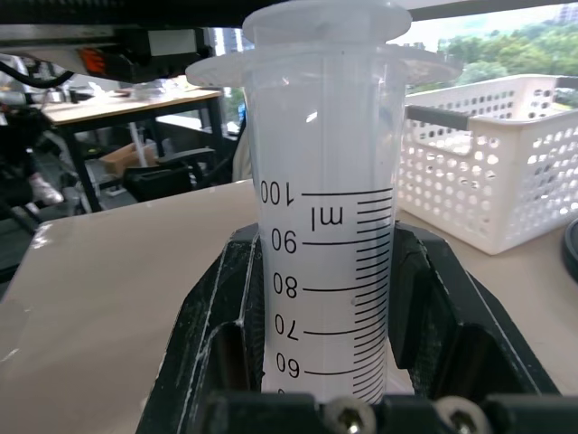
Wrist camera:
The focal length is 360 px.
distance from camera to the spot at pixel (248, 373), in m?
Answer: 0.064m.
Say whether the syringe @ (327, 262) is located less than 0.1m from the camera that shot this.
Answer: Yes.
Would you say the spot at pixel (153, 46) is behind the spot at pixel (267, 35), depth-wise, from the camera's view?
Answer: Yes.
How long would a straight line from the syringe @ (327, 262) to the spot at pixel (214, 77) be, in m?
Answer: 0.048m.
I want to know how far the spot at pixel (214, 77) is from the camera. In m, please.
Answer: 0.080m.
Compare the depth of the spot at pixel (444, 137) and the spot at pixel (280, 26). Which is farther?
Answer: The spot at pixel (444, 137).
